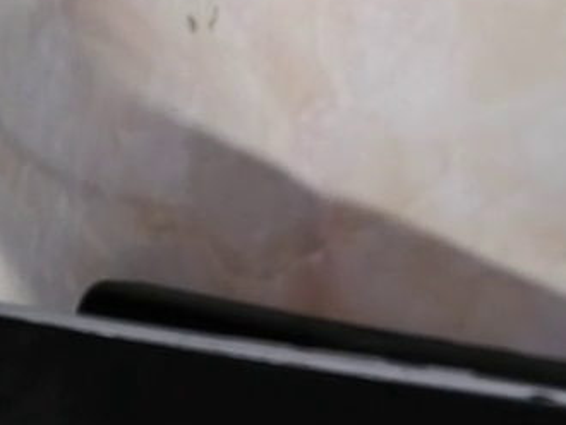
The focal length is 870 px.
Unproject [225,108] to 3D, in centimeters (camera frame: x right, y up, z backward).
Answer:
(-1.2, 2.1, -17.7)

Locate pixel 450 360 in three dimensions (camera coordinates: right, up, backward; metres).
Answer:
(0.024, -0.022, -0.125)

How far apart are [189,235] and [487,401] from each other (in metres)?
0.094

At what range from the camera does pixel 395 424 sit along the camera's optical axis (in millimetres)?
111

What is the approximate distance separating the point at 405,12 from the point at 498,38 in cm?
2.0

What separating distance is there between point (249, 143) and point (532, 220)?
0.220ft

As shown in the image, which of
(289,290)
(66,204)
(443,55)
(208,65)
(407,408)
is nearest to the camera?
(407,408)

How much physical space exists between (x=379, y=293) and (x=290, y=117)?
0.128ft

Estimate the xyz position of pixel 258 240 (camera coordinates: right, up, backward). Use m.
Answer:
(-0.005, -0.005, -0.167)

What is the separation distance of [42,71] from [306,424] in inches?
6.48

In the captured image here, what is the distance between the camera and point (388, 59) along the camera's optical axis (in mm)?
143

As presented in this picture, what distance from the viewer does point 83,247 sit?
0.223 metres

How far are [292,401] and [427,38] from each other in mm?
61

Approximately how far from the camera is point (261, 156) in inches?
6.60

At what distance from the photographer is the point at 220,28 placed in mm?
180

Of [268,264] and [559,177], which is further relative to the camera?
[268,264]

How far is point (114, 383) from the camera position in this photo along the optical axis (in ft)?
0.435

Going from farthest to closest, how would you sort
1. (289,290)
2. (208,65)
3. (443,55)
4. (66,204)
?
(66,204)
(208,65)
(289,290)
(443,55)

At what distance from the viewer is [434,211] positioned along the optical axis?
0.134 metres

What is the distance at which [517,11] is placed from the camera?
0.404ft

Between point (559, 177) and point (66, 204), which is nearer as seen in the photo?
point (559, 177)

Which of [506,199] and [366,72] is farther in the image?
[366,72]

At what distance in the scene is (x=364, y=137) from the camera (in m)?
0.146
